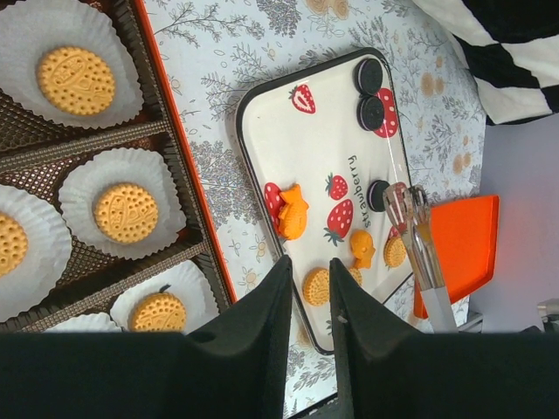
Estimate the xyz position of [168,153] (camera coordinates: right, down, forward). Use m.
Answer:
(-0.090, -0.046, 0.317)

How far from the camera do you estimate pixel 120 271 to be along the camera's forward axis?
0.310 metres

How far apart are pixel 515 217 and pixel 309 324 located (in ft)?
1.957

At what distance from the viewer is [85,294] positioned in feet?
0.948

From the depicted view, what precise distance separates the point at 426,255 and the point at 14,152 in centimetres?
42.6

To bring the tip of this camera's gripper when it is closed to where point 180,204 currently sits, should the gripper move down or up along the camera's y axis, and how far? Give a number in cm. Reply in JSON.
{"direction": "up", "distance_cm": 2.4}

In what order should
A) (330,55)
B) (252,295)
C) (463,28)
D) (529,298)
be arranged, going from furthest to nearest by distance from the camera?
(529,298) > (463,28) > (330,55) > (252,295)

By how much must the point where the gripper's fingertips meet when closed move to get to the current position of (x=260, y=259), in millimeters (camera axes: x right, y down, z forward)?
(-33, 36, 276)

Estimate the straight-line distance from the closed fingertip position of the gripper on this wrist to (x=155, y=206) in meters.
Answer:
0.216

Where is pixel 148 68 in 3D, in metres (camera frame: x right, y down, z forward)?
(-0.096, -0.105, 0.289)

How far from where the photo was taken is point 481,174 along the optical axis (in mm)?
765

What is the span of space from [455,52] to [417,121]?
6.92 inches

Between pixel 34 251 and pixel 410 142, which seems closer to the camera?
pixel 34 251

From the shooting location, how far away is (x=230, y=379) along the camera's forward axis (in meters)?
0.048

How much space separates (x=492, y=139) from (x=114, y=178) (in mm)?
803

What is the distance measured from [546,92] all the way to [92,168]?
0.681 m

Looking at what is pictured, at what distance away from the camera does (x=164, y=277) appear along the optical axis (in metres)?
0.351

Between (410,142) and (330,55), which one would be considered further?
(410,142)

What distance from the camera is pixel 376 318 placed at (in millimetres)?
82

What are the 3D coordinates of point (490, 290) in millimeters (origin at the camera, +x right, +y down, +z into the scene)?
(500, 192, 838)

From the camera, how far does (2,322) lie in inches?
10.53

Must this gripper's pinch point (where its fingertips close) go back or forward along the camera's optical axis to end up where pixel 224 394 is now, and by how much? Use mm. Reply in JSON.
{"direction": "back", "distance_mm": 100}

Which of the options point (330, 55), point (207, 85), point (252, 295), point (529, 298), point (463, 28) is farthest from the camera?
point (529, 298)

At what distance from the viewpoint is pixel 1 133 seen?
10.56 inches

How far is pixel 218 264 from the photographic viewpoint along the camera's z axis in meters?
0.337

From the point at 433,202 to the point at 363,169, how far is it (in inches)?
8.44
